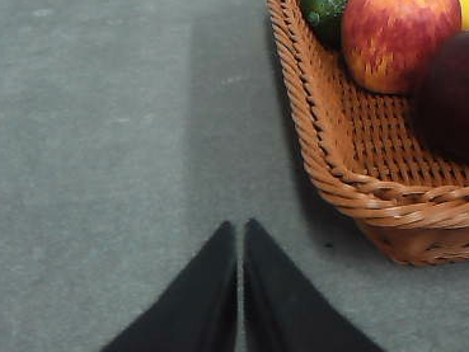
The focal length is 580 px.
Tell me if the tool tip is pointed at the wicker basket at [435, 205] with no more than 5 cm of miss. no
What distance separates the wicker basket at [435, 205] from the camera? Use cm. A rough figure will do. Just the number. 21
